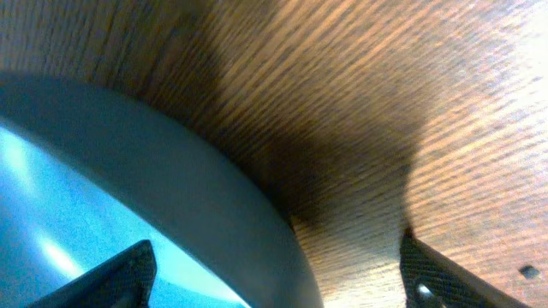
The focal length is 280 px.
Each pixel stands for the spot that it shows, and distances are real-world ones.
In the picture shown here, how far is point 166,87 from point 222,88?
22mm

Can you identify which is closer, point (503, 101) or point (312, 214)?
point (503, 101)

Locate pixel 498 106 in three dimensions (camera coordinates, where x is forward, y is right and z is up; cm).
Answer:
(6.5, 5.3, 1.1)

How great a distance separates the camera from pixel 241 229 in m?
0.070

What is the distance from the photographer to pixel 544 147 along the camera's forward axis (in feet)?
0.216

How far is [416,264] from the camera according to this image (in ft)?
0.265

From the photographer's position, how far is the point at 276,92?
0.083 meters

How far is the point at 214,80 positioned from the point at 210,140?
23mm

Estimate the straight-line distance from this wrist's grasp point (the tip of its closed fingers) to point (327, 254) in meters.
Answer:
0.029

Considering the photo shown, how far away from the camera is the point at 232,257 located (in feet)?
0.208

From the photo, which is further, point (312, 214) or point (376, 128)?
point (312, 214)

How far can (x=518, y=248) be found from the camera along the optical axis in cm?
8.2

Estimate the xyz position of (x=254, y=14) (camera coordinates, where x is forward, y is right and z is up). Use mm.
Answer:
(73, -4, 37)

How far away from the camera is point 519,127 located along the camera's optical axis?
0.215 ft

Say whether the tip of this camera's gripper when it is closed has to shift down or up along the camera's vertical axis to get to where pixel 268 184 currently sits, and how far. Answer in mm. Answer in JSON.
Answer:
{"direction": "up", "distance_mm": 23}

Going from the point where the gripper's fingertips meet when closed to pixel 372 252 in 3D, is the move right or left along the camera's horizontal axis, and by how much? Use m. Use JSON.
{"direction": "right", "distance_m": 0.038}

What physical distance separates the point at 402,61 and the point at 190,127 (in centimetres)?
7.1

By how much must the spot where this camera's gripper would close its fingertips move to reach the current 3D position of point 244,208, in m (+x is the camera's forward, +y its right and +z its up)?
(-0.020, -0.007, 0.020)

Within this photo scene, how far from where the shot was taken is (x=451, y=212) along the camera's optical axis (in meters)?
0.083

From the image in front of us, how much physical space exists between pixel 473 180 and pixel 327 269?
0.066m

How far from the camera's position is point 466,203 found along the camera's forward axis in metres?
0.080

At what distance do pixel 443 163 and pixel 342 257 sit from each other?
0.178ft

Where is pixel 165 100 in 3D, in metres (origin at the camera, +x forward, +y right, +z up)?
(0.099, -0.038, 0.019)

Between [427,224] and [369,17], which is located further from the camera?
[427,224]

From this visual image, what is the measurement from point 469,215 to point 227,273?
0.072 metres
